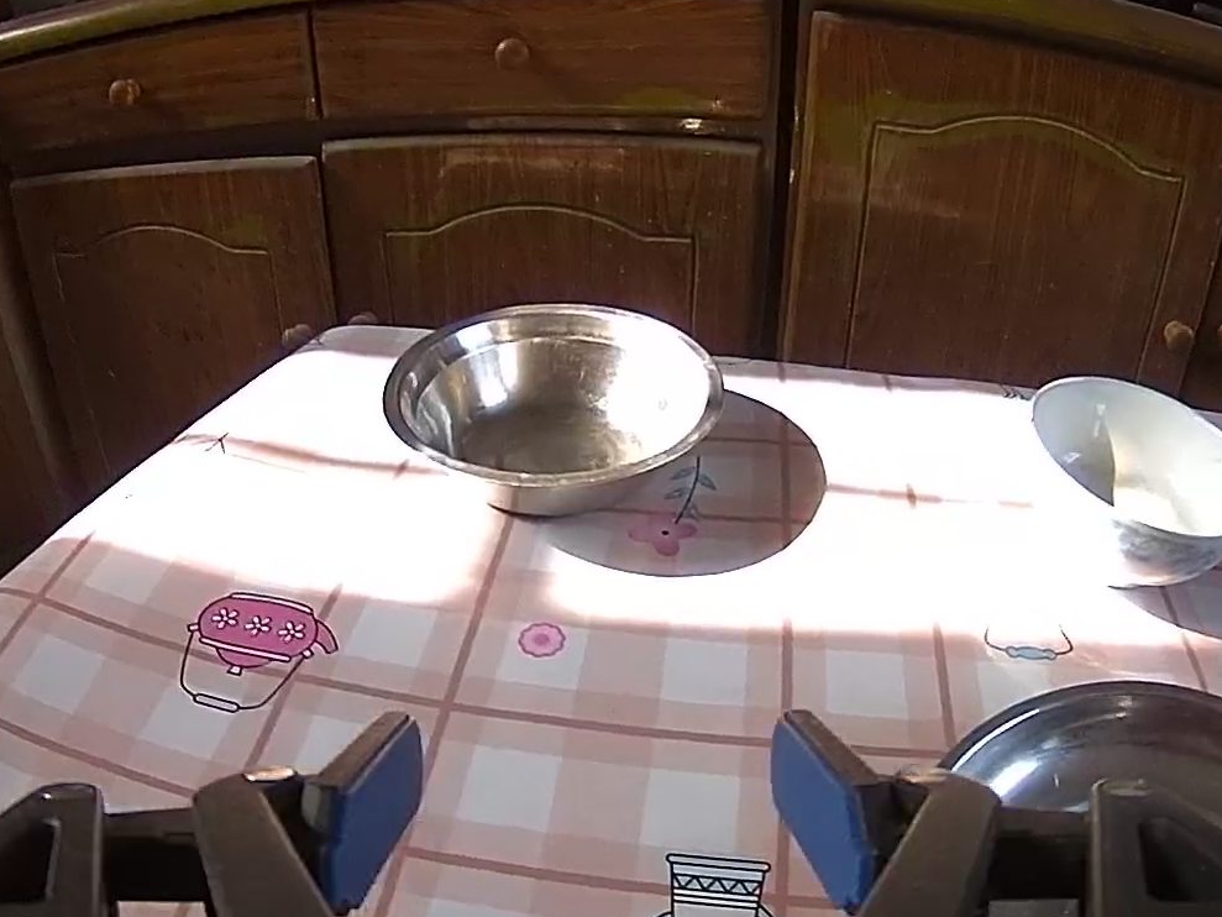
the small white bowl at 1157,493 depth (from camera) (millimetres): 432
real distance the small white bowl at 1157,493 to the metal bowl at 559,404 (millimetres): 334
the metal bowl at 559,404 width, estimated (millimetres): 162
